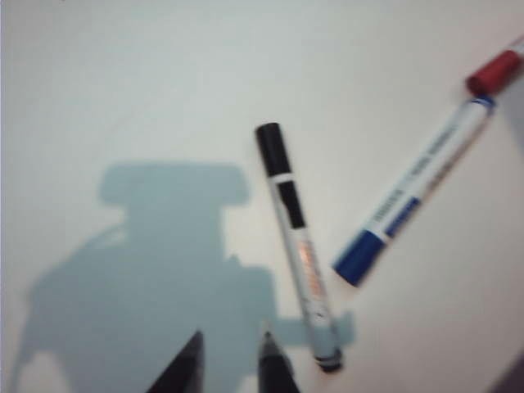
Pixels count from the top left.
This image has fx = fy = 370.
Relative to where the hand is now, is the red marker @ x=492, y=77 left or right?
right

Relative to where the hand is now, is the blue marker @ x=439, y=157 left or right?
right

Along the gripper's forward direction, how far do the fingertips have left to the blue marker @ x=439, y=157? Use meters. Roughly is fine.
0.14 meters

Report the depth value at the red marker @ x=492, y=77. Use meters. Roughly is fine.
0.23 meters

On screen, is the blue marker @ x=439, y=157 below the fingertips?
no

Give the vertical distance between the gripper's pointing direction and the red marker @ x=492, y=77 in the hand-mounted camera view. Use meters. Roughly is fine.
up by 0.03 meters

